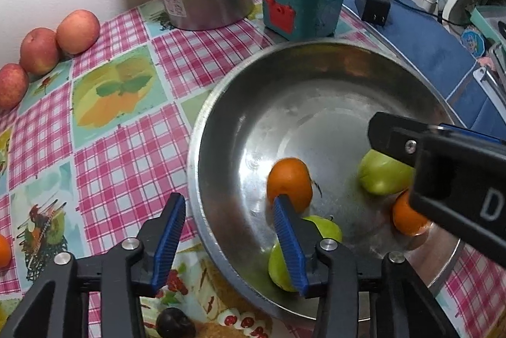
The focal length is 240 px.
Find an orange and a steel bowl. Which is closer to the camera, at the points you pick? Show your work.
Orange: at (288, 177), depth: about 14.3 cm
Steel bowl: at (305, 101), depth: about 20.6 cm
Compare the depths: 14.3 < 20.6
Answer: orange
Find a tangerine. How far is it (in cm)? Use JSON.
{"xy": [408, 222], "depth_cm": 12.1}
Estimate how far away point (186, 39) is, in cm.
27.5
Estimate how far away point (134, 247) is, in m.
0.071
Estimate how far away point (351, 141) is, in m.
0.182
